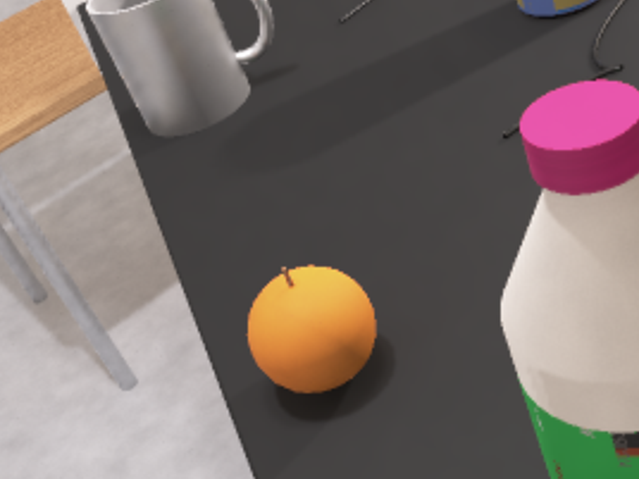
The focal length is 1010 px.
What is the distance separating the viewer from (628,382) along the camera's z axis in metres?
0.242

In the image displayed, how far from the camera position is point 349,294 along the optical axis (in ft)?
1.491

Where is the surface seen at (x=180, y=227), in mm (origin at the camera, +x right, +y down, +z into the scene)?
(-87, -7, 642)

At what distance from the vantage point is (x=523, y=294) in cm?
26.0

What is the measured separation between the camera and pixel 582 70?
2.061ft

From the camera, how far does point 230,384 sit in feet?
1.656

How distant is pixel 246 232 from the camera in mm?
611

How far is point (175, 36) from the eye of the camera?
70.4 centimetres

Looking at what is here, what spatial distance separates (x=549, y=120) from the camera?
238 millimetres

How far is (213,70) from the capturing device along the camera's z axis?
72.8 cm
